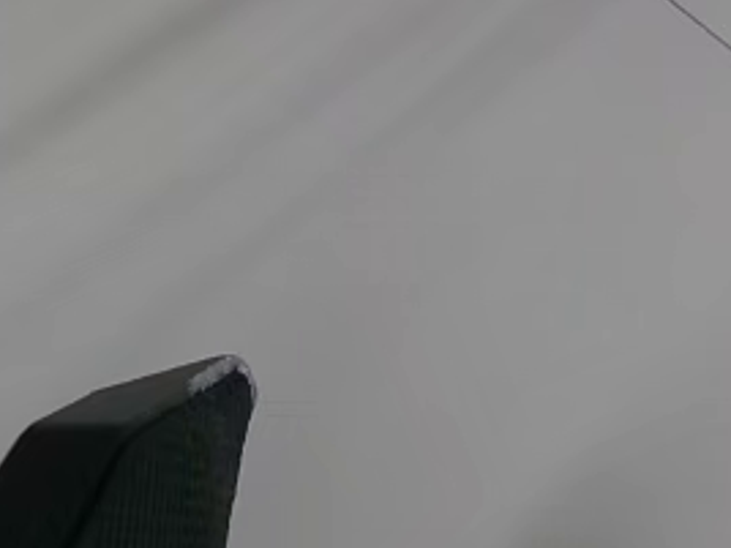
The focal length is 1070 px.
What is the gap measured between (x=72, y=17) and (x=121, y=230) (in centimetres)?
4.7

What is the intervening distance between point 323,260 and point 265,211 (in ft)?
0.046

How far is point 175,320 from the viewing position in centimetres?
18.7

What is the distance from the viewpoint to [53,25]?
0.210 metres

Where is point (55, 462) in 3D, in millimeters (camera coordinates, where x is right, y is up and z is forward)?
(-20, -13, 74)

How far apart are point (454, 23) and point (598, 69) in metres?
0.035

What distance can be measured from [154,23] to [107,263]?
54 millimetres

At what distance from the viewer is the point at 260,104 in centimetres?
21.2

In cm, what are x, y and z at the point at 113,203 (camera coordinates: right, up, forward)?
(-4.3, 1.2, 19.5)

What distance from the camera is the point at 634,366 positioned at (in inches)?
7.75

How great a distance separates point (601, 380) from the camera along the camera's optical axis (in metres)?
0.194

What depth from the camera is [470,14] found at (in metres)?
0.242

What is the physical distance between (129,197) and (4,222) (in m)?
0.021

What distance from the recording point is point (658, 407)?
7.57 inches

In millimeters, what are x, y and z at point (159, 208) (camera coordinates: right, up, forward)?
(-36, 11, 197)

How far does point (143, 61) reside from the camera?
0.694ft

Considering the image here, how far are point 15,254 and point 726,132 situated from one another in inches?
5.97

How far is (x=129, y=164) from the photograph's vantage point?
0.200 m
